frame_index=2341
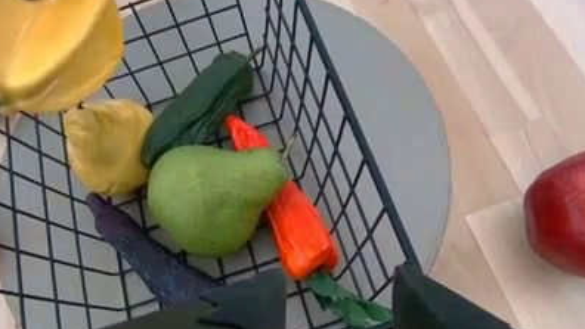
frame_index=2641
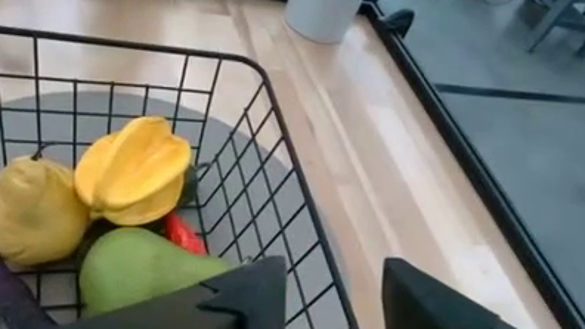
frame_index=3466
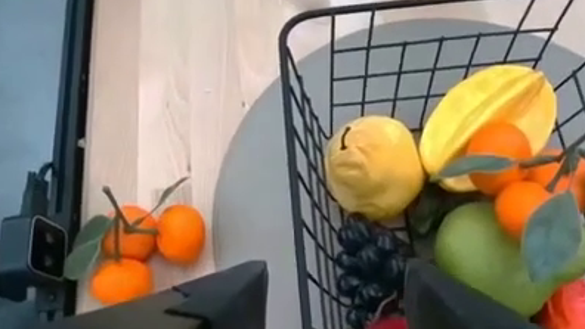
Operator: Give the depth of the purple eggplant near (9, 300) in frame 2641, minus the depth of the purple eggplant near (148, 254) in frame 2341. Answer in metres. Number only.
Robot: -0.045
